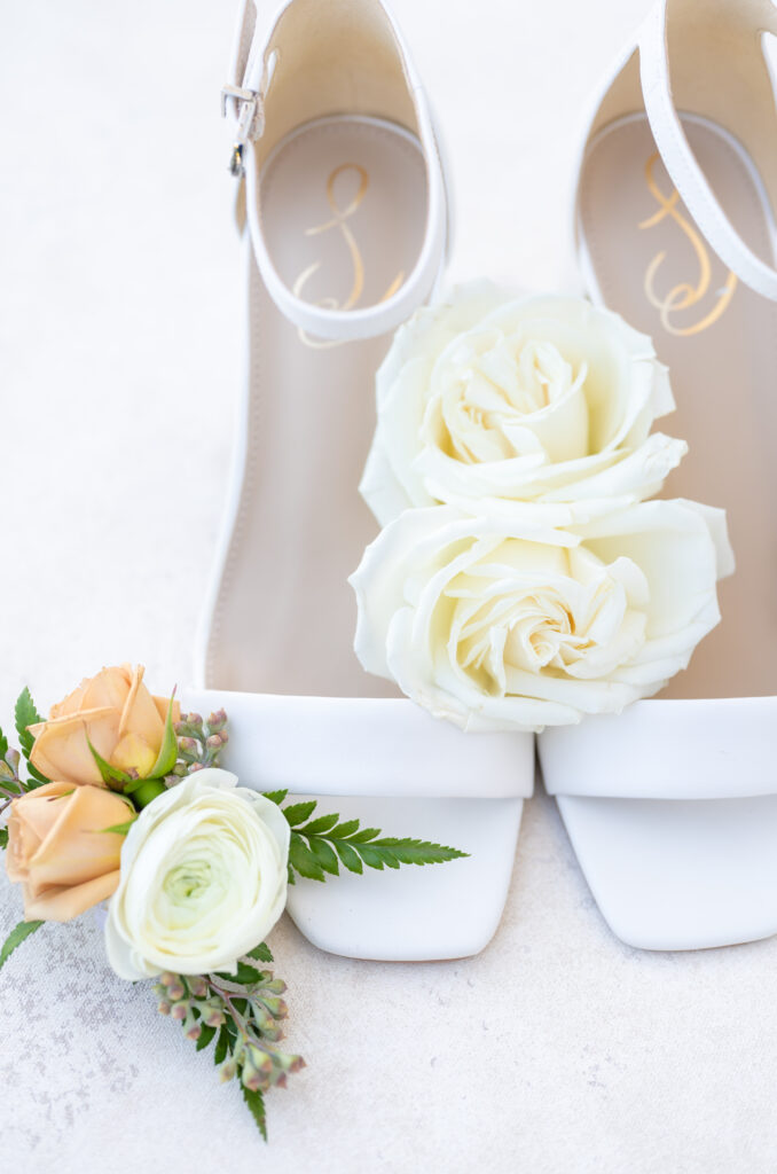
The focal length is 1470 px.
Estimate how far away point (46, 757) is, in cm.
33.6
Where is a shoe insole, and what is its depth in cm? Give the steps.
Pixel: (313, 408)
Edge pixels: (276, 690), (351, 117)
Apparent size = sqrt((351 - 276)^2 + (690 - 117)^2) = 578 px
Physical size: about 16.7 cm
Depth = focal length * physical size / apparent size = 1470 * 16.7 / 578 = 42.5 cm
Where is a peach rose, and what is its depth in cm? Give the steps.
Pixel: (103, 727)
Edge pixels: (32, 764), (165, 697)
Apparent size = sqrt((165 - 32)^2 + (764 - 697)^2) = 149 px
Physical size: about 3.4 cm
Depth = focal length * physical size / apparent size = 1470 * 3.4 / 149 = 33.5 cm
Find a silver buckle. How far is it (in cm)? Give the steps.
Pixel: (243, 120)
Edge pixels: (240, 177), (243, 88)
Apparent size = sqrt((243 - 240)^2 + (177 - 88)^2) = 89 px
Physical size: about 2.3 cm
Depth = focal length * physical size / apparent size = 1470 * 2.3 / 89 = 38.0 cm
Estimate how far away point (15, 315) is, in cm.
49.9
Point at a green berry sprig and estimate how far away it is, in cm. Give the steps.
Pixel: (236, 1025)
Edge pixels: (201, 976), (281, 1086)
Apparent size = sqrt((281 - 201)^2 + (1086 - 976)^2) = 136 px
Physical size: about 3.0 cm
Depth = focal length * physical size / apparent size = 1470 * 3.0 / 136 = 32.4 cm
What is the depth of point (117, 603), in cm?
44.0
